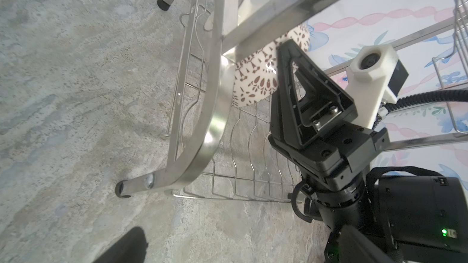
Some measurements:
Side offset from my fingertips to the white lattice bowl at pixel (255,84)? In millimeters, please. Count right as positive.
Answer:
10
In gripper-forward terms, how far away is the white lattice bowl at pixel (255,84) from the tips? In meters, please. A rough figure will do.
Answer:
0.10
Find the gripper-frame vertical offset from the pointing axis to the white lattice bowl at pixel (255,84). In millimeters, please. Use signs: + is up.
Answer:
37
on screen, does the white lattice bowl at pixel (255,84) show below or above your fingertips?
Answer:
above
